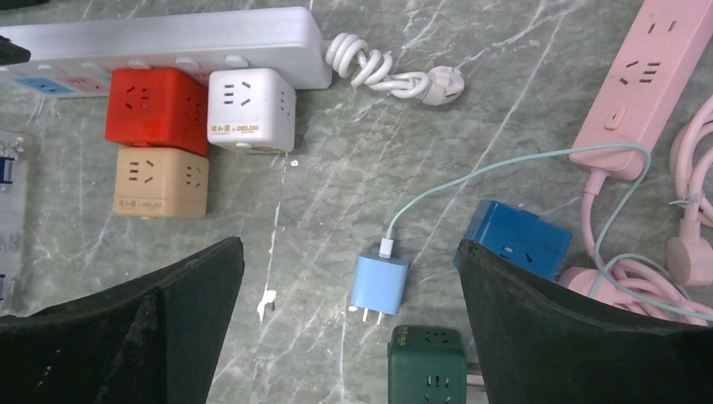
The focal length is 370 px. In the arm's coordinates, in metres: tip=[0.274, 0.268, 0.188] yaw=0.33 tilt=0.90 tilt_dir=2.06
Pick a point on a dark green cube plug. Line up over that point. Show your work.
Dark green cube plug: at (426, 353)
Spot straight below the gripper: (396, 223)
Offset right in the image ≈ 0.029 m
Offset up in the image ≈ -0.092 m
Image right, in the arm's axes = (cos(yaw), sin(yaw)) = (cos(0.33), sin(0.33)) = (0.946, 0.324)
Image up, in the arm's axes = (-sin(yaw), cos(yaw)) = (-0.324, 0.946)
Move = offset right * image right + offset up * image up = 0.029 * (0.946, 0.324) + (-0.092) * (-0.324, 0.946) = (0.057, -0.078) m
Goal = tip + move = (0.274, 0.268) + (0.057, -0.078) = (0.331, 0.190) m
Length of the move = sqrt(0.057^2 + (-0.078)^2) = 0.097 m
Lined up before the move (within 0.02 m)? 0.097 >= 0.02, so no
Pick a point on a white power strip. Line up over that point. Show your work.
White power strip: at (201, 44)
Spot straight below the gripper: (396, 223)
Offset right in the image ≈ -0.134 m
Offset up in the image ≈ 0.135 m
Image right, in the arm's axes = (cos(yaw), sin(yaw)) = (cos(0.33), sin(0.33)) = (0.946, 0.324)
Image up, in the arm's axes = (-sin(yaw), cos(yaw)) = (-0.324, 0.946)
Move = offset right * image right + offset up * image up = -0.134 * (0.946, 0.324) + 0.135 * (-0.324, 0.946) = (-0.171, 0.084) m
Goal = tip + move = (0.274, 0.268) + (-0.171, 0.084) = (0.103, 0.352) m
Length of the move = sqrt((-0.171)^2 + 0.084^2) = 0.191 m
Lined up before the move (within 0.02 m)? 0.191 >= 0.02, so no
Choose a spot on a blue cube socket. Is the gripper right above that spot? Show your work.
Blue cube socket: at (509, 229)
Spot straight below the gripper: (396, 223)
Offset right in the image ≈ 0.085 m
Offset up in the image ≈ 0.001 m
Image right, in the arm's axes = (cos(yaw), sin(yaw)) = (cos(0.33), sin(0.33)) = (0.946, 0.324)
Image up, in the arm's axes = (-sin(yaw), cos(yaw)) = (-0.324, 0.946)
Move = offset right * image right + offset up * image up = 0.085 * (0.946, 0.324) + 0.001 * (-0.324, 0.946) = (0.080, 0.028) m
Goal = tip + move = (0.274, 0.268) + (0.080, 0.028) = (0.354, 0.296) m
Length of the move = sqrt(0.080^2 + 0.028^2) = 0.085 m
Lined up (within 0.02 m)? 0.085 >= 0.02, so no
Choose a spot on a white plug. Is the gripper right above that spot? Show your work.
White plug: at (250, 94)
Spot straight below the gripper: (396, 223)
Offset right in the image ≈ -0.105 m
Offset up in the image ≈ 0.101 m
Image right, in the arm's axes = (cos(yaw), sin(yaw)) = (cos(0.33), sin(0.33)) = (0.946, 0.324)
Image up, in the arm's axes = (-sin(yaw), cos(yaw)) = (-0.324, 0.946)
Move = offset right * image right + offset up * image up = -0.105 * (0.946, 0.324) + 0.101 * (-0.324, 0.946) = (-0.132, 0.062) m
Goal = tip + move = (0.274, 0.268) + (-0.132, 0.062) = (0.142, 0.330) m
Length of the move = sqrt((-0.132)^2 + 0.062^2) = 0.146 m
Lined up (within 0.02 m)? 0.146 >= 0.02, so no
